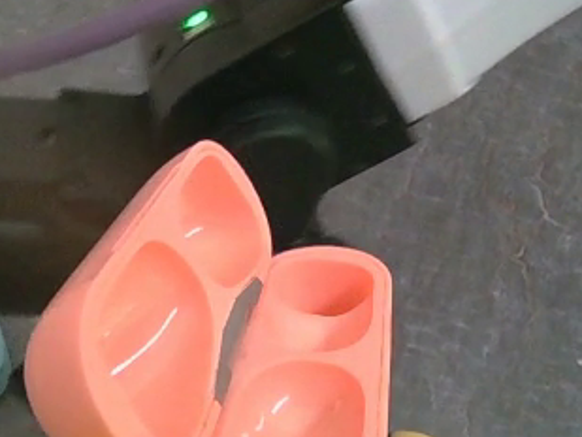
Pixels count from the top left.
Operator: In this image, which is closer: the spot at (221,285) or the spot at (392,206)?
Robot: The spot at (221,285)
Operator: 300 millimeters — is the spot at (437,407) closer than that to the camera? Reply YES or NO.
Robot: NO
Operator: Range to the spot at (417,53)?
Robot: 187 millimeters
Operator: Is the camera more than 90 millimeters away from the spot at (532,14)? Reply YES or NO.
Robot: YES
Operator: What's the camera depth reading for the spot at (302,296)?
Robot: 114 millimeters
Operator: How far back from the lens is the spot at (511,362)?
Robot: 441 millimeters
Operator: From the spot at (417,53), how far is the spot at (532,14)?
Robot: 33 millimeters
